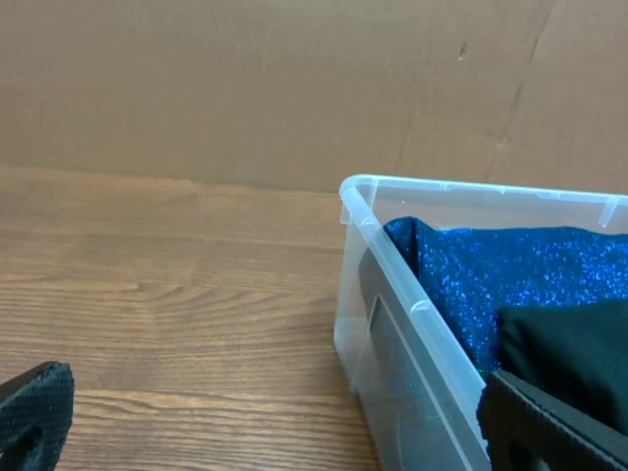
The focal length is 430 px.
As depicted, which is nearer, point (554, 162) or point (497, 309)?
point (497, 309)

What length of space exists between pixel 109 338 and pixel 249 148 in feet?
1.145

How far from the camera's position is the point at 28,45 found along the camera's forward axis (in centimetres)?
48.5

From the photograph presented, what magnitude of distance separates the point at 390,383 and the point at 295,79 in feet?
1.417

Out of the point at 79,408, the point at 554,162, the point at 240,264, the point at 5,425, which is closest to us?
the point at 5,425

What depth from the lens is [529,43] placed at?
1.924ft

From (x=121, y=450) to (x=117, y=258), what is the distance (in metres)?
0.211

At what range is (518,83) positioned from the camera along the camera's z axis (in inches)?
23.97

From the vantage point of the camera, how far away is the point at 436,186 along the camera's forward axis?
1.108 ft

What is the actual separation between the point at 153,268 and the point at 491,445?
0.363 m

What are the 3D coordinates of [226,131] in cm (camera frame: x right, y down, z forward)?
(-12.0, -14.3, 57.5)

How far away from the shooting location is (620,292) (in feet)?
0.845

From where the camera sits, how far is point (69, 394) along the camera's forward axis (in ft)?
0.301

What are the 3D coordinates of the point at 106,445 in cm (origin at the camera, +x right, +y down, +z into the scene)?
(-12.5, 12.6, 24.3)

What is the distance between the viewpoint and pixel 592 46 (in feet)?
1.977

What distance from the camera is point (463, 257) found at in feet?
0.815

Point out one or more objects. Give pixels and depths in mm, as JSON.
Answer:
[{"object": "blue garment", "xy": [535, 274], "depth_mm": 250}, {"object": "brown cardboard wall", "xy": [194, 90], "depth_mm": 543}, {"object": "container", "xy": [380, 326], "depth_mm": 251}]

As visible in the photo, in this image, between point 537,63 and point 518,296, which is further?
point 537,63
